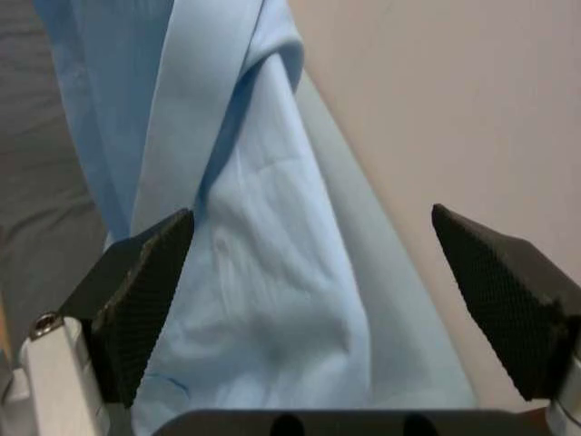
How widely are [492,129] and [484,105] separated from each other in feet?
0.124

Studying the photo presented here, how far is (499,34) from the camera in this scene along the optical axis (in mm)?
534

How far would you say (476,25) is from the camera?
0.557 meters

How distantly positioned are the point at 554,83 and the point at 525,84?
0.127ft

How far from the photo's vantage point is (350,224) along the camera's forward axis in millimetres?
762

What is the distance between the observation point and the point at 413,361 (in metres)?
0.668

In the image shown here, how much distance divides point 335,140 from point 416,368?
470mm

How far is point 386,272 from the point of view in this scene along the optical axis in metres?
0.726

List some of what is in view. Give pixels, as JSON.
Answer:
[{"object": "shirt", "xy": [263, 228]}]

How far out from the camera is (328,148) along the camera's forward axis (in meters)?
0.805

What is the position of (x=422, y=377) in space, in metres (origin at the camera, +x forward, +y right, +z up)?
(0.656, 0.299, -0.264)

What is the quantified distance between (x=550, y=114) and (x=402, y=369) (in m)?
0.469

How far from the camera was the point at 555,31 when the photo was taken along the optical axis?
484 mm

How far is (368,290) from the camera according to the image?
2.389 ft

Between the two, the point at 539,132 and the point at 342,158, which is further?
the point at 342,158

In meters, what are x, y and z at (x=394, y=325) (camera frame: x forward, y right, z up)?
(0.695, 0.250, -0.187)
